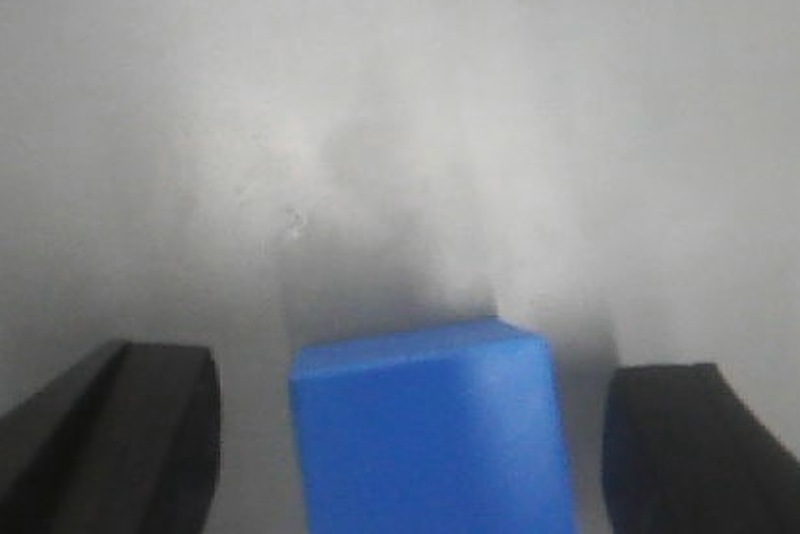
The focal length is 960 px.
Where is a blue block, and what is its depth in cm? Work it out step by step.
Location: (431, 447)
Edges: (305, 498), (565, 457)
Size in pixels = sqrt((565 - 305)^2 + (498 - 457)^2) = 263 px
Physical size: about 3.4 cm
Depth = focal length * physical size / size in pixels = 960 * 3.4 / 263 = 12.4 cm
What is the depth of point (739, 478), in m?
0.093
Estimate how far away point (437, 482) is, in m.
0.123
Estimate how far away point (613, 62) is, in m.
0.157
